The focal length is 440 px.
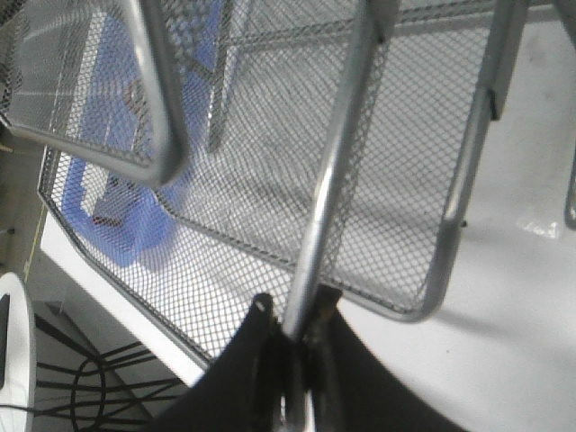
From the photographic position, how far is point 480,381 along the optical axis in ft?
0.636

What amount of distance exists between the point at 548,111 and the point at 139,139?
17.2 centimetres

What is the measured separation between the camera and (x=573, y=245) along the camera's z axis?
0.583ft

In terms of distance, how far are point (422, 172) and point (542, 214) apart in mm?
58

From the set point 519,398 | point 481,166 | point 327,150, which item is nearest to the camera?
point 327,150

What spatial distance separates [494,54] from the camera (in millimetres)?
137

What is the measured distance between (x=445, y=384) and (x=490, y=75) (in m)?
0.140

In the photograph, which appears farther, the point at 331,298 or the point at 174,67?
the point at 331,298

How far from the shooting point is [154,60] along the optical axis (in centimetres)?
7.4

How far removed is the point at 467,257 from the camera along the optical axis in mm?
207

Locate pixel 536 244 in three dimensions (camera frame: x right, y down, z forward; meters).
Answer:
(0.105, 0.016, 0.187)

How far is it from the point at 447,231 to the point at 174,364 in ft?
0.938

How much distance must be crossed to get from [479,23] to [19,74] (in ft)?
0.821

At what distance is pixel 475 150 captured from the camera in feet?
0.462

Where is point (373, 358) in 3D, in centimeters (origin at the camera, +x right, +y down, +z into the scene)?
(1.6, 2.8, 8.1)

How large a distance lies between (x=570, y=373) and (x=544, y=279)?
0.036 metres

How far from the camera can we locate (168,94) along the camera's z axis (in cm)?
7.9

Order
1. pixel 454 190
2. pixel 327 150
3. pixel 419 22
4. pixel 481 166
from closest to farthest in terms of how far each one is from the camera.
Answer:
pixel 327 150
pixel 454 190
pixel 481 166
pixel 419 22

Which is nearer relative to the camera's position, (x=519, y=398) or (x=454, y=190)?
(x=454, y=190)

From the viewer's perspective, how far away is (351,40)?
0.287ft

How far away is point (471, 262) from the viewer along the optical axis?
0.674ft

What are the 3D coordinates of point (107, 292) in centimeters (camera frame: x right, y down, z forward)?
(-18.5, 9.0, 46.5)

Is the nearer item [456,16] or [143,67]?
[143,67]
